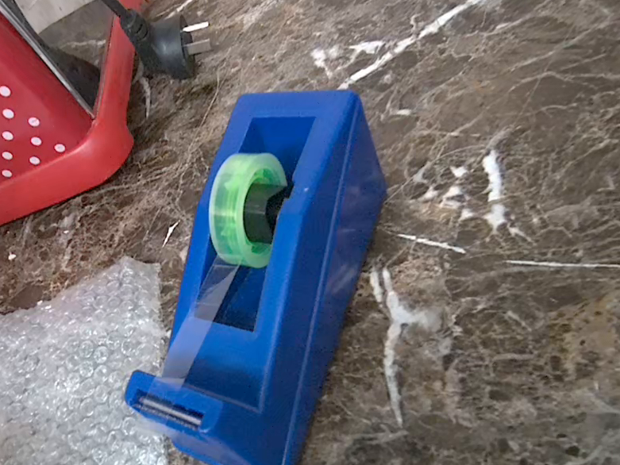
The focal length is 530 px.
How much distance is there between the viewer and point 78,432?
0.866 feet

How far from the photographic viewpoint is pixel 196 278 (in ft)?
0.729

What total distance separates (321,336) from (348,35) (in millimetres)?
198

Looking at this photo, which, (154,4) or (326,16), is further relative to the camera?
(154,4)

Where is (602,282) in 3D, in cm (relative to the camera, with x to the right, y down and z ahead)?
(10.9, 2.1, 23.8)

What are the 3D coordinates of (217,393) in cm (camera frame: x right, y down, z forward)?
(-3.7, 6.0, 20.4)

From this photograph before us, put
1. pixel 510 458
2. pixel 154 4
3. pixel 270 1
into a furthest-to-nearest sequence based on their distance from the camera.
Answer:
pixel 154 4 > pixel 270 1 > pixel 510 458

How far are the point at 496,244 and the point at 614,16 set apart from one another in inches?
4.81

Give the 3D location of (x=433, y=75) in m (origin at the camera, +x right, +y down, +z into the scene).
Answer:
(0.060, -0.075, 0.319)

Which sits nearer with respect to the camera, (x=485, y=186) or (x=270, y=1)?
(x=485, y=186)

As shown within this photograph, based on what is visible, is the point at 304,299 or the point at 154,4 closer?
the point at 304,299

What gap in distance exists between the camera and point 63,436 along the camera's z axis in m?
0.265

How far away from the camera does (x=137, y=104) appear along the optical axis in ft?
1.294

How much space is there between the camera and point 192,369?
21.0 cm

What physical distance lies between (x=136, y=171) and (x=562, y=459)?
0.922 feet

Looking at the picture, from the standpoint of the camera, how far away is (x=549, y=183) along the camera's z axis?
0.876 ft

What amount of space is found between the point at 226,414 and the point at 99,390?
0.426 feet

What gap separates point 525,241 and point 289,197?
0.349ft

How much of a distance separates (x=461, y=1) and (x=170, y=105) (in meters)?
0.186

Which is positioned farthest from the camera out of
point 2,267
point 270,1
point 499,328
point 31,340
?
point 270,1

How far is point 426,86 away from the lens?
0.317m

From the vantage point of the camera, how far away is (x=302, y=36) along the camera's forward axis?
0.371m

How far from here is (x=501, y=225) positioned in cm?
26.3
